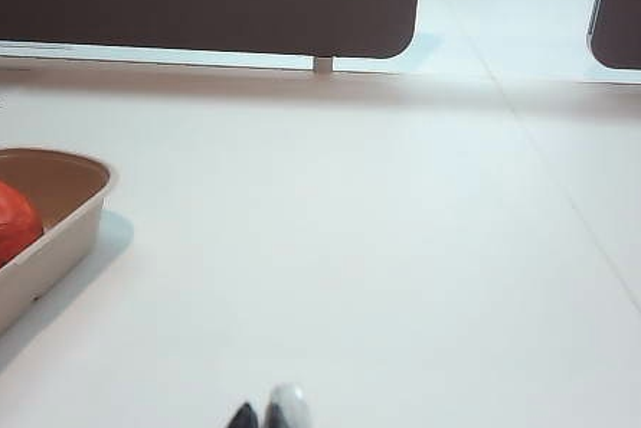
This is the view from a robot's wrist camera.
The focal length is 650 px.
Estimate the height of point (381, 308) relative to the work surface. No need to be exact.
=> It's 0 centimetres up.
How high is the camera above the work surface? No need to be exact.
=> The camera is at 24 centimetres.
